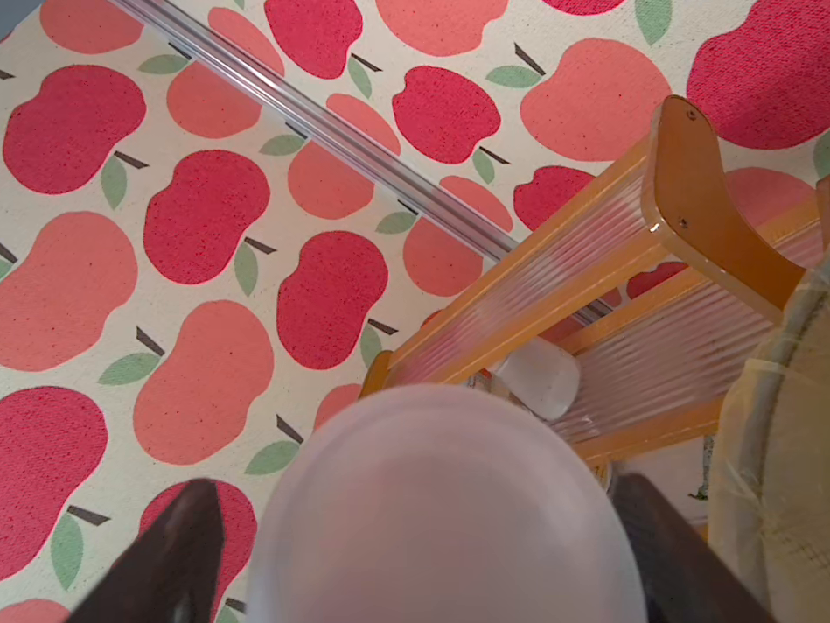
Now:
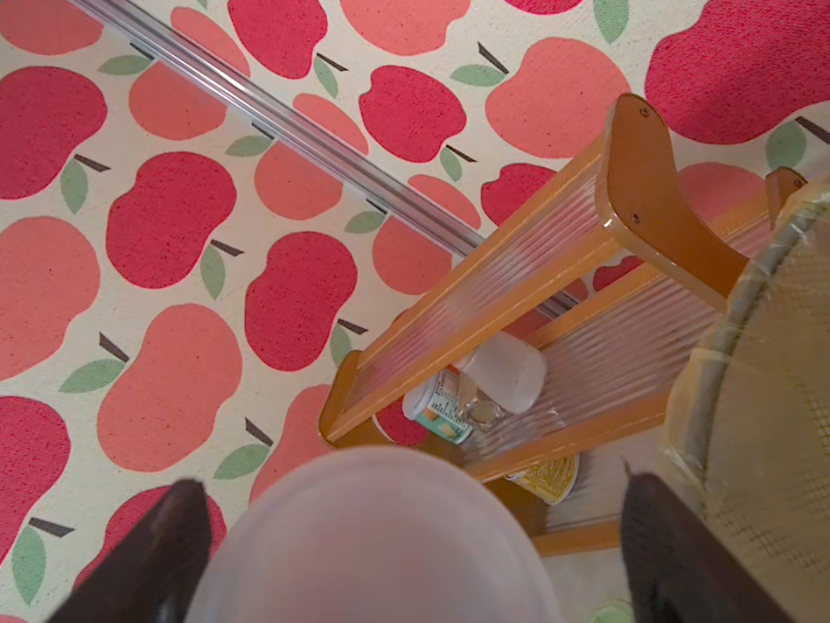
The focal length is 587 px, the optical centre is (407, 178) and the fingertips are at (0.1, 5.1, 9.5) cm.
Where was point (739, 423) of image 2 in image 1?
[796, 436]
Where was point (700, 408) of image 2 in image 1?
[756, 420]
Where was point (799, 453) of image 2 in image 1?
out of view
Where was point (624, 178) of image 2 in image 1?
[671, 181]
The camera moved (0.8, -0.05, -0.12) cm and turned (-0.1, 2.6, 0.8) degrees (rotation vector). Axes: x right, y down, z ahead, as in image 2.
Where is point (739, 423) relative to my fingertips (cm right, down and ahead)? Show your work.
Same point in image 1: (796, 436)
Lens distortion: small
With the camera's turn undone = (796, 436) rotated by (0.1, -2.6, -0.8) degrees = (762, 422)
Shift in x = 762 − 739 = 23 px
Pixels from centre = 762 − 407 = 355 px
Depth = (focal length × move right − pixels from centre × move ahead) / shift = (587 × 0.8 − 355 × (-0.12)) / 23 = (469.6 − (-42.6)) / 23 = 512.2 / 23 = 22.3 cm
Right of the camera ≈ 12.6 cm
Down from the camera ≈ 8.7 cm
From the fingertips = (right, down, depth) − fingertips = (12.6, 8.7, 22.3) − (0.1, 5.1, 9.5) = (12.5, 3.6, 12.8) cm
Between the fingers? no
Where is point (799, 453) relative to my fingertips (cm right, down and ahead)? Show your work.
Same point in image 1: out of view, so can't triangulate
Depth ≈ 22.6 cm
Right of the camera ≈ 15.1 cm
Down from the camera ≈ 9.9 cm
From the fingertips = (right, down, depth) − fingertips = (15.1, 9.9, 22.6) − (0.1, 5.1, 9.5) = (15.0, 4.8, 13.1) cm
Between the fingers? no
